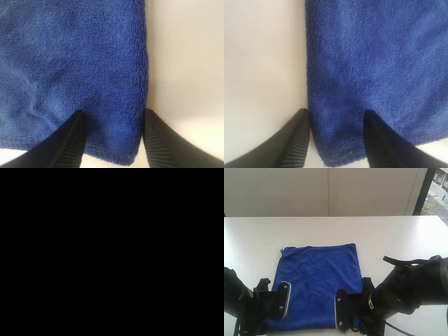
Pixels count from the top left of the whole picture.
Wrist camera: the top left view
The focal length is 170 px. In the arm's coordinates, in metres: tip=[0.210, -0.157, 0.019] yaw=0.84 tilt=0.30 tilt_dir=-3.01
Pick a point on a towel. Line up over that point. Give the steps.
Towel: at (70, 63)
Where the gripper would land: (113, 122)
Offset right in the picture ≈ -0.032 m
Offset up in the picture ≈ 0.040 m
Picture right, in the arm's axes = (cos(yaw), sin(yaw)) = (cos(0.84), sin(0.84)) = (0.667, 0.745)
Picture up, in the arm's axes = (-sin(yaw), cos(yaw)) = (-0.745, 0.667)
Move = offset right · picture right + offset up · picture up = -0.032 · (0.667, 0.745) + 0.040 · (-0.745, 0.667) = (-0.051, 0.003) m
Goal = tip + move = (0.210, -0.157) + (-0.051, 0.003) = (0.159, -0.154) m
Distance to move = √((-0.051)² + 0.003²) = 0.051 m
Already lined up (within 0.02 m)? 0.051 ≥ 0.02, so no
